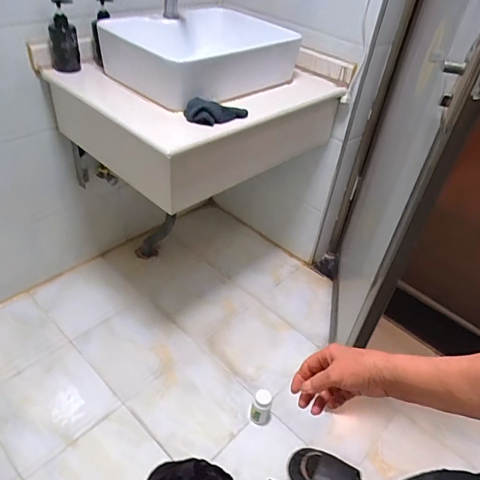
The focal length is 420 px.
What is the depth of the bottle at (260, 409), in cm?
121.0
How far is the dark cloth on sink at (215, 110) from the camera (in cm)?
98.5
